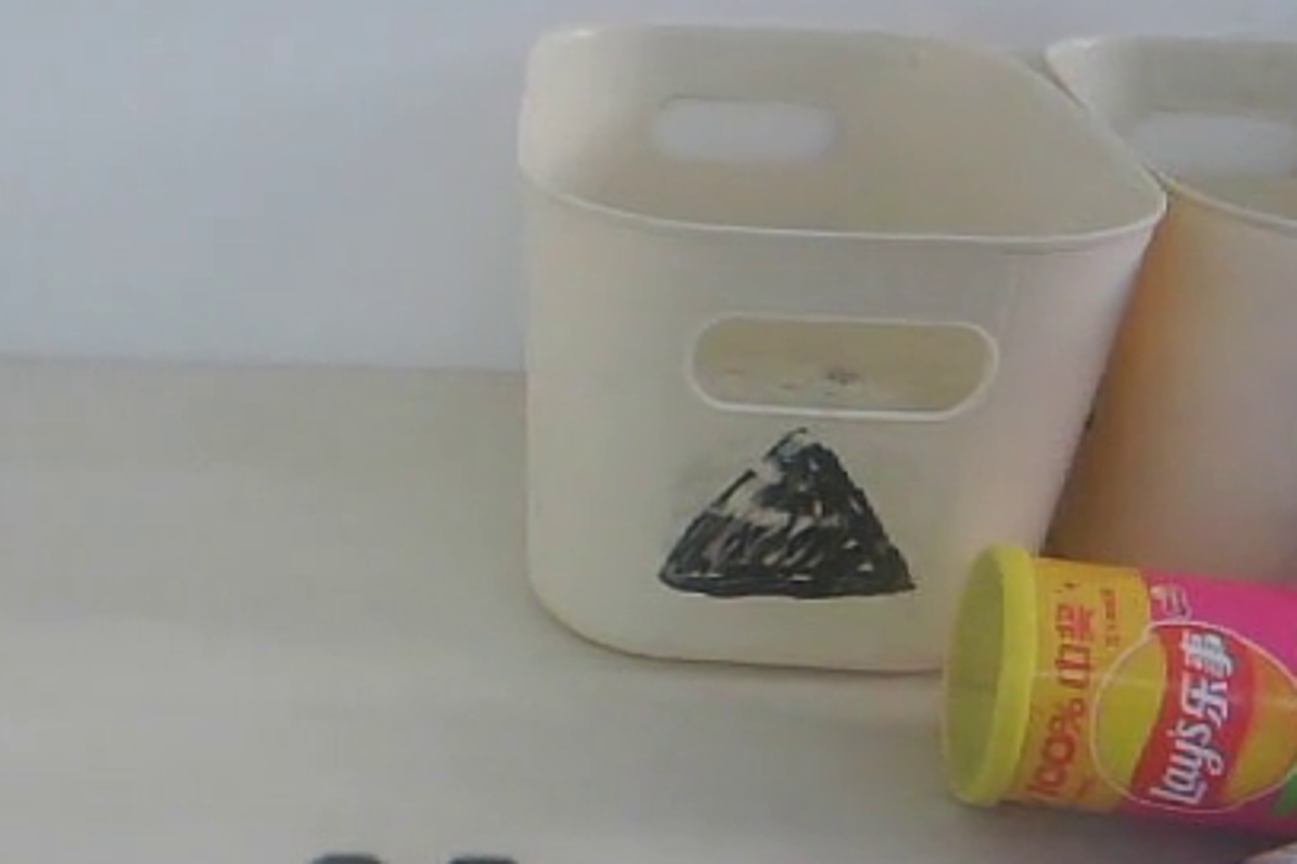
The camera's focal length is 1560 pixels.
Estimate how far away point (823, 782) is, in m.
0.446
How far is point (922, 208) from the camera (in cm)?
61.7
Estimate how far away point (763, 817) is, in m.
0.433
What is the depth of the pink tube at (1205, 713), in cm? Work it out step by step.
Physical span ≈ 6.1 cm
Opposite edges: (1195, 819), (1218, 581)
Apparent span = sqrt((1218 - 1195)^2 + (819 - 581)^2) = 239 px
Distance = focal length * physical span / apparent span = 1560 * 6.1 / 239 = 39.8 cm
